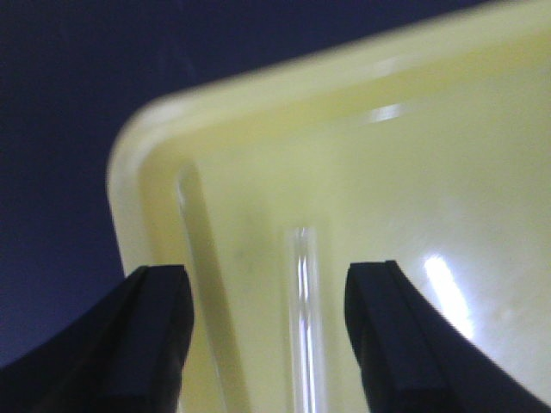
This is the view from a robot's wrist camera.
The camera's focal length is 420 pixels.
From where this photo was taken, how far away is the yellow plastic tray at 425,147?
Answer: The depth is 221mm.
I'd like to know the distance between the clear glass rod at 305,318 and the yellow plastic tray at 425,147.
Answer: ~108mm
